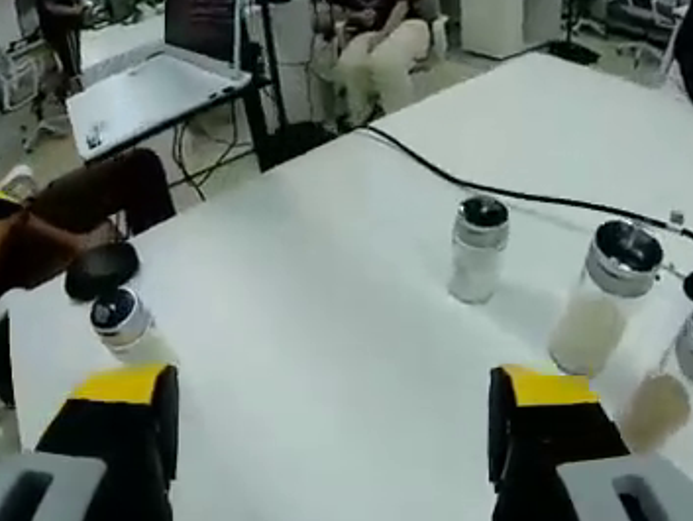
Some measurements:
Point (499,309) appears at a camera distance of 0.4m.
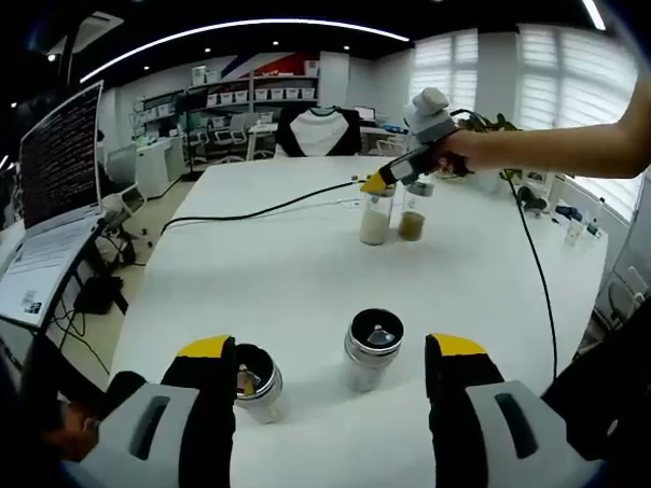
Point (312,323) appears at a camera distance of 0.3m.
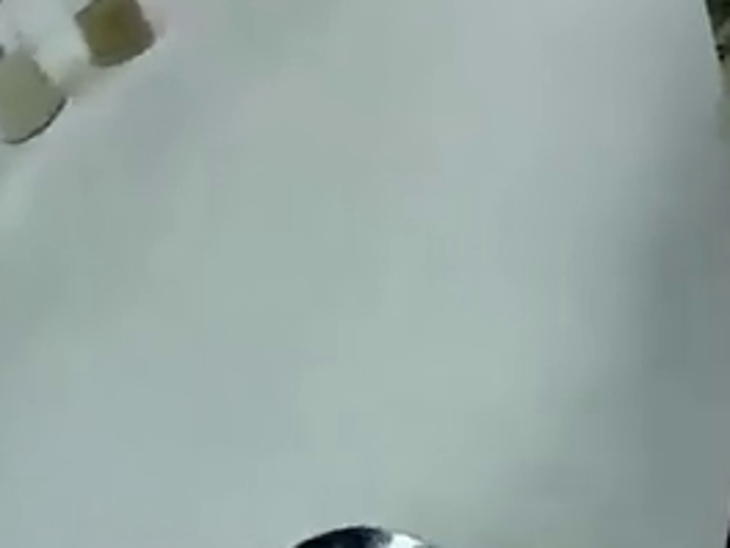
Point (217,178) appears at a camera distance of 0.3m.
